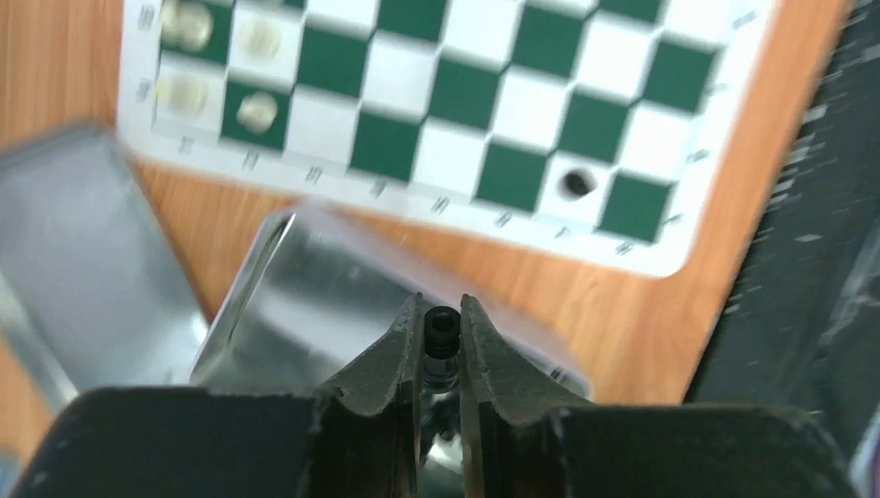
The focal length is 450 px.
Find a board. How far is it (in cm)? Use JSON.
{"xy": [521, 121], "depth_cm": 24.8}
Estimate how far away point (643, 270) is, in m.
0.269
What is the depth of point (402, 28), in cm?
23.7
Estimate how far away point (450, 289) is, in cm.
25.4
